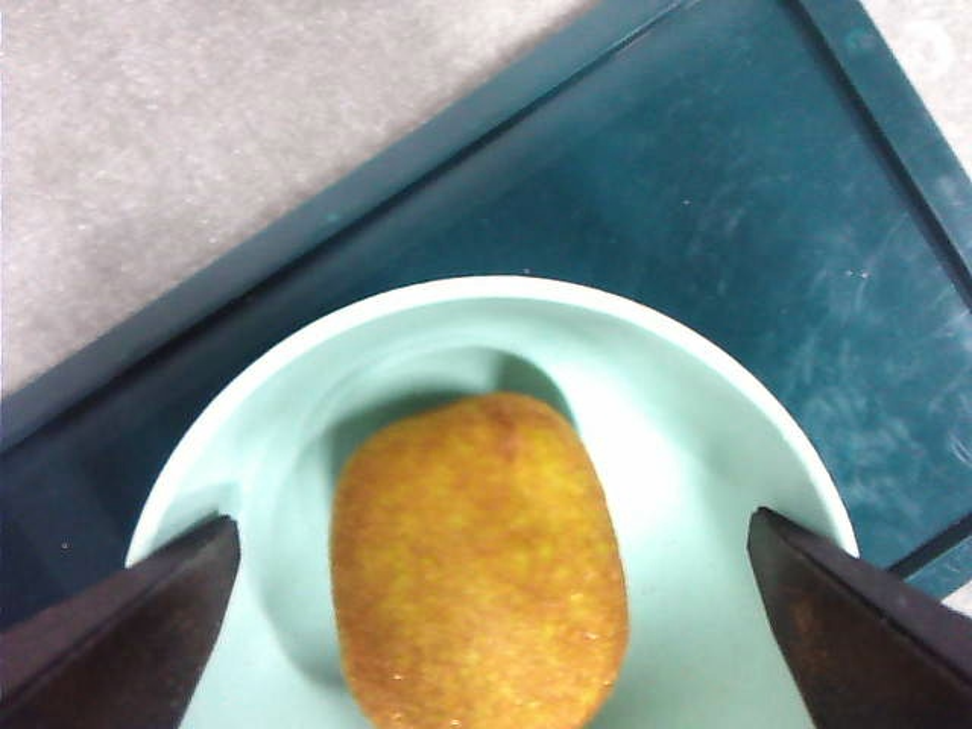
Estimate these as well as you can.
### What lateral correction lines the TCP up with the bowl @ (684,410) in mm?
39 right

### For the tray @ (731,198), what's the left/right correction for the gripper in mm?
57 right

### Tell me whether the orange-brown fruit @ (477,570) is above or below the gripper axis in the wrist view, and how far. (Unit: mm)
6 down

### From the fingertips, how far forward (along the gripper axis) is the tray @ (731,198) in mm?
70

### depth of the bowl @ (684,410)
(Unit: mm)
148

### Where is the tray @ (731,198) vertically relative to where my hand is pointing, in the wrist camera image in mm?
50 up

### left/right distance from the fingertips to the orange-brown fruit @ (477,570)
(Unit: mm)
5 left

